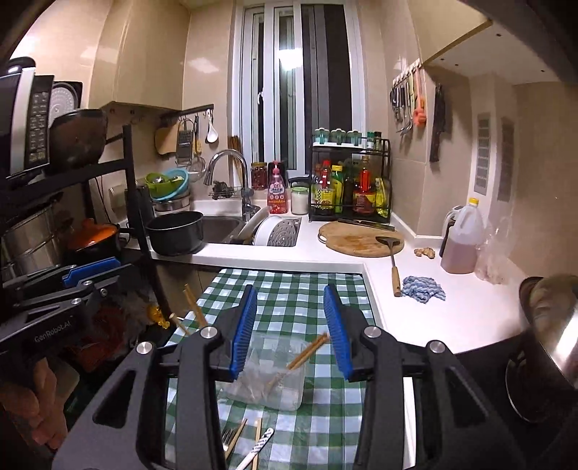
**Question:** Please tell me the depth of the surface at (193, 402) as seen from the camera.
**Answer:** It's roughly 5 centimeters from the lens.

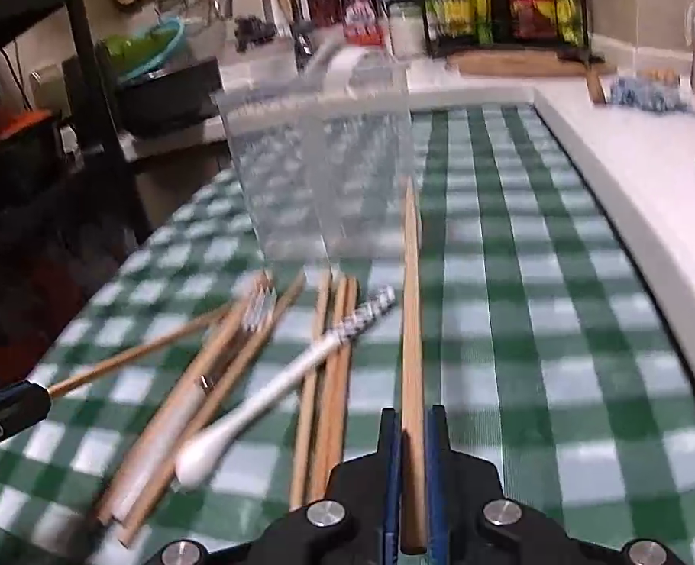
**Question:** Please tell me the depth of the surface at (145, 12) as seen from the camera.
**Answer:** It's roughly 125 centimeters from the lens.

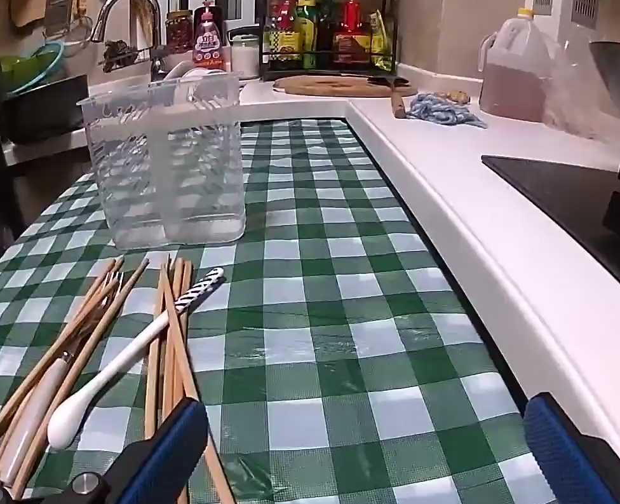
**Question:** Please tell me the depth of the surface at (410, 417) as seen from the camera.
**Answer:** It's roughly 19 centimeters from the lens.

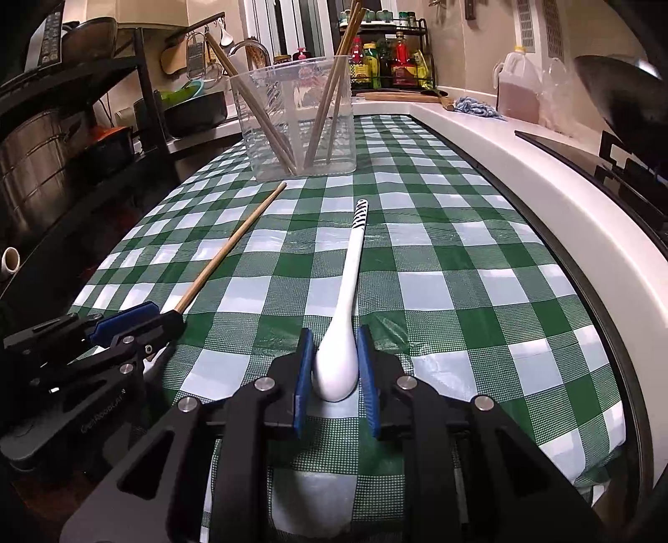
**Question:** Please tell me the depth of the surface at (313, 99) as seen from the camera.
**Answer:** It's roughly 25 centimeters from the lens.

